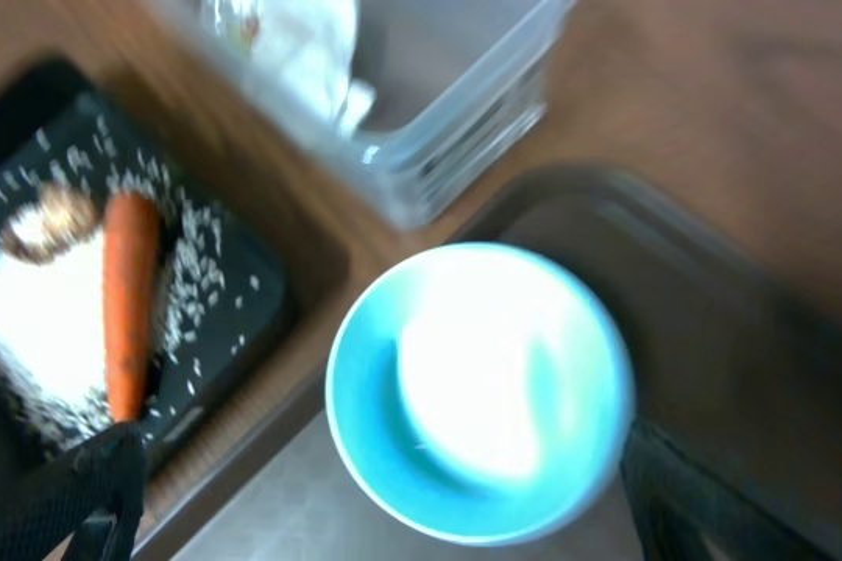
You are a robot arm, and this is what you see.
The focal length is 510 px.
The side of the gripper that the brown serving tray located at 761,387 is on is the right.
Out of the light-blue cup located at 471,507 and the orange carrot located at 131,211, the TCP is closer to the light-blue cup.
The forward distance from the fingertips along the approach axis to the brown serving tray located at 761,387 is 11.6 cm.
